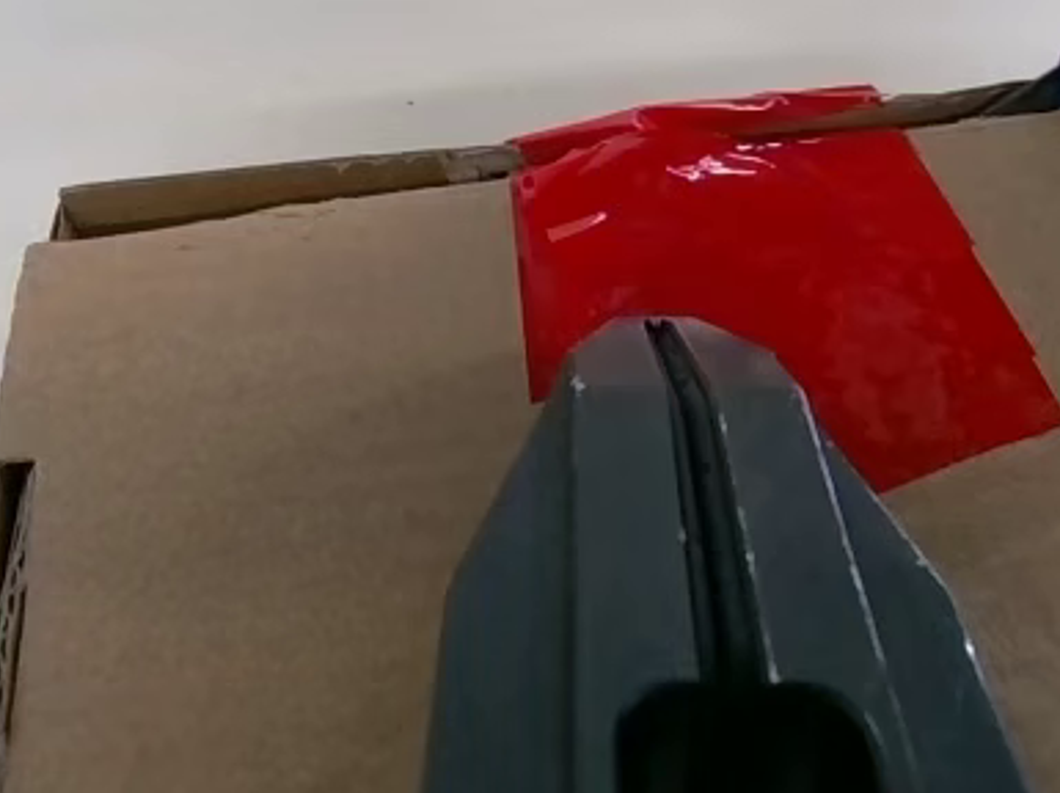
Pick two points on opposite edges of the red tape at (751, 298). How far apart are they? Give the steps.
True size ≈ 5.3 cm
Edge pixels: (523, 322), (986, 275)
Size in the image = √((986 − 523)² + (322 − 275)²) = 465 px
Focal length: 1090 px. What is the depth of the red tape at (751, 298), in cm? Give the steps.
Distance = focal length × true size / size in the image = 1090 × 5.3 / 465 = 12.4 cm
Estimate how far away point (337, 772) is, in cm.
8.5
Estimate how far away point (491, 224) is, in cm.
12.6
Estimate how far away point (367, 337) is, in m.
0.115
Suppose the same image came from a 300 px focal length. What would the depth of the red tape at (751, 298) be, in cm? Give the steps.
Distance = focal length × true size / size in the image = 300 × 5.3 / 465 = 3.4 cm
